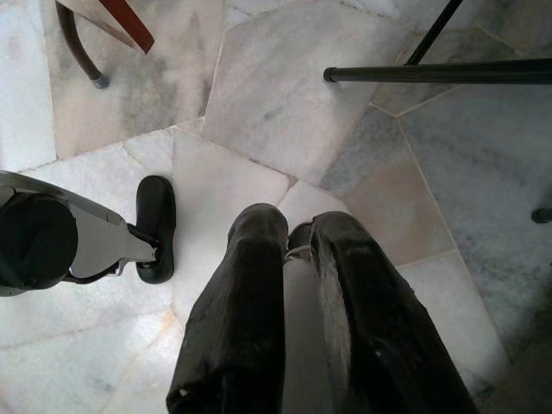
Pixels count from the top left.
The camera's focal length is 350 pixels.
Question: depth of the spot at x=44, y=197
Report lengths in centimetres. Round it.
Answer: 30 centimetres.

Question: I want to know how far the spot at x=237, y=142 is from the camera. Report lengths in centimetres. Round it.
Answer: 63 centimetres.

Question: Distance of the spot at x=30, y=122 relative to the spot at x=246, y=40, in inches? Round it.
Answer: 17 inches.

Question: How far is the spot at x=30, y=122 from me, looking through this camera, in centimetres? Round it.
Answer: 66 centimetres.

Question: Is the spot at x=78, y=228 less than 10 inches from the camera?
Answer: Nope.

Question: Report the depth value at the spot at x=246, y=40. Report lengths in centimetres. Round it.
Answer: 63 centimetres.

